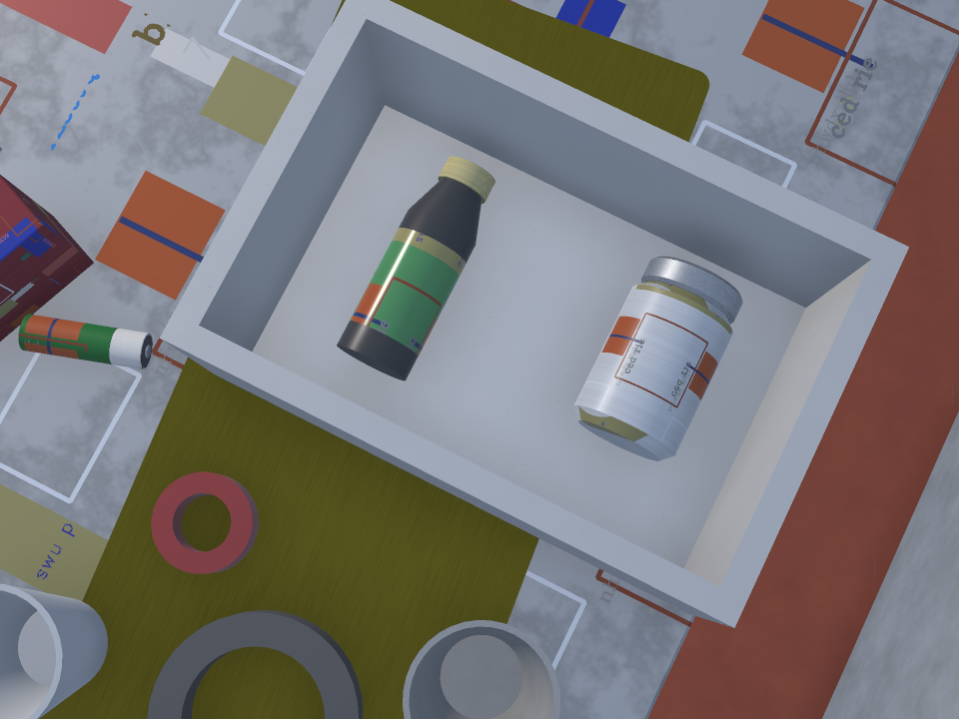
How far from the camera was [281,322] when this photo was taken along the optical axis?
690mm

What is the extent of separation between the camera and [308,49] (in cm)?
72.0

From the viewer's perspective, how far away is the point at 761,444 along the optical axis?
621mm

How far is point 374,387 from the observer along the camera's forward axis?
68.4cm

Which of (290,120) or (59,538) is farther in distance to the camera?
(59,538)

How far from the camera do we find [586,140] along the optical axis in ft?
1.99

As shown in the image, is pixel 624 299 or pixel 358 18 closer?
pixel 358 18

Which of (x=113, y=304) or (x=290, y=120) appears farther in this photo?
(x=113, y=304)

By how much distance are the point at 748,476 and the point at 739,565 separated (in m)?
0.07

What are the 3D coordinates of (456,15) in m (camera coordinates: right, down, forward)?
(-0.014, -0.207, 0.723)

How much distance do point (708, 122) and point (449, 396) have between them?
0.23 meters

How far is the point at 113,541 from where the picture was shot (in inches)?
26.53

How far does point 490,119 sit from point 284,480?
0.23 meters

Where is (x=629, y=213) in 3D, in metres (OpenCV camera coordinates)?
(0.085, -0.083, 0.683)

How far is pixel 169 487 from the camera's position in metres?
0.66

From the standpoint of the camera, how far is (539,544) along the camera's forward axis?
67.5cm

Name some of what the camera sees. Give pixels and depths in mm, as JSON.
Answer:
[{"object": "jar", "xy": [659, 359], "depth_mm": 626}]

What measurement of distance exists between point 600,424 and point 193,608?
0.25 m
